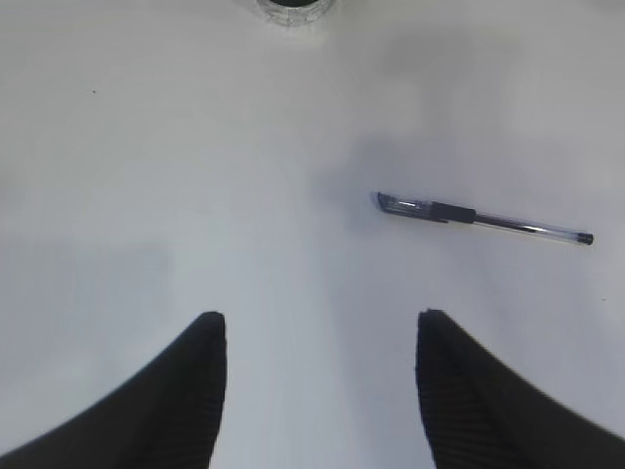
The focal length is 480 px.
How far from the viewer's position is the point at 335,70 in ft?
1.169

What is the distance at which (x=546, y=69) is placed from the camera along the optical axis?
36.4cm

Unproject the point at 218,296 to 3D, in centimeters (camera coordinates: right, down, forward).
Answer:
(-6.2, 5.1, 31.6)

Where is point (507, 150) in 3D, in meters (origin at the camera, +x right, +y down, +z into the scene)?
(0.140, -0.049, 0.347)

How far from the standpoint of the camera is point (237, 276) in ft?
1.048

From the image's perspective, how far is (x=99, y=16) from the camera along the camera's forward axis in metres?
0.358

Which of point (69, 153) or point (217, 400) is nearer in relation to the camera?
point (217, 400)

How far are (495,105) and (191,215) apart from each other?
0.233 m

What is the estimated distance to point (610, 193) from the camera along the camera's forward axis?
34.4 centimetres

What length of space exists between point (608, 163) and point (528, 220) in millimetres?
76

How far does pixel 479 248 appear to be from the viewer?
1.084 feet

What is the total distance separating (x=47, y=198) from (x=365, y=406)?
0.251 meters

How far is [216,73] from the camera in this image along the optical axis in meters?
0.352

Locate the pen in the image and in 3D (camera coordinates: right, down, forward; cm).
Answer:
(483, 216), at (11.9, -0.1, 33.4)

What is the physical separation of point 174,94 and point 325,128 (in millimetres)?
111

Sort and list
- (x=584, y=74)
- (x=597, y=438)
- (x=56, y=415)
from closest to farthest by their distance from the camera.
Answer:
(x=597, y=438), (x=56, y=415), (x=584, y=74)

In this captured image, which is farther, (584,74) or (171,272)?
(584,74)

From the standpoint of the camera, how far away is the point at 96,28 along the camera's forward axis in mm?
355
